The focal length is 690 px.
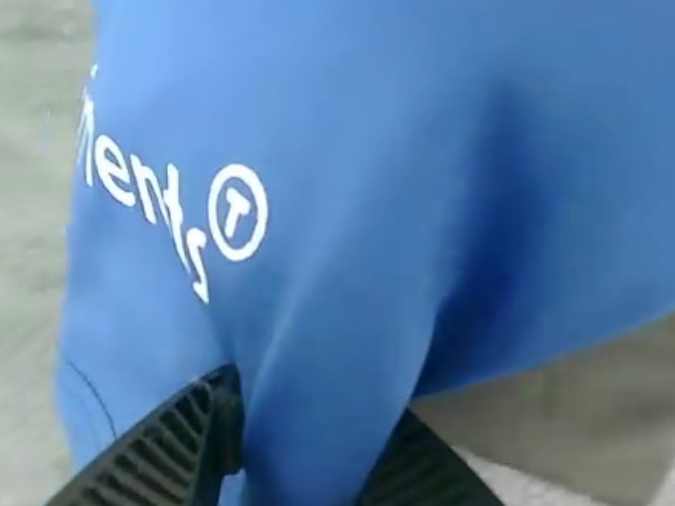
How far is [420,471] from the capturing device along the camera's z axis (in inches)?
3.99

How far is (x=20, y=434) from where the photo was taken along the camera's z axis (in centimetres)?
25.5

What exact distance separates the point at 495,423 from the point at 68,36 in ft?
0.696

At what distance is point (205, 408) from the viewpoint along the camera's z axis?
0.119 m

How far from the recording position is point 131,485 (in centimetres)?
9.4

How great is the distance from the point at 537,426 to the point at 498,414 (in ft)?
0.054

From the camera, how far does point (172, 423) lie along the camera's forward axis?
0.366 feet

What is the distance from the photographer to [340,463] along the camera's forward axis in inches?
4.42

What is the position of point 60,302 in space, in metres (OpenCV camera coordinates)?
(-0.101, 0.018, 0.253)

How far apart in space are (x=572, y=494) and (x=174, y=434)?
0.722ft

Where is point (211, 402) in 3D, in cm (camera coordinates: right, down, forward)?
(-2.2, 2.6, 11.9)

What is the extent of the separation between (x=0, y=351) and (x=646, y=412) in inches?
9.70

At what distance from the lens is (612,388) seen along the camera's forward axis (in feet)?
0.874

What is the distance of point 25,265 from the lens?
0.251m

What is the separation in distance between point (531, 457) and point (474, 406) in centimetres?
3.4

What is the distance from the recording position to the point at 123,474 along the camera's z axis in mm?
97

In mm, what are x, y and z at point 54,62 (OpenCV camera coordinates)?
(-100, -67, 247)

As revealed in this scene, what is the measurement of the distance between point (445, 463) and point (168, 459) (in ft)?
0.135
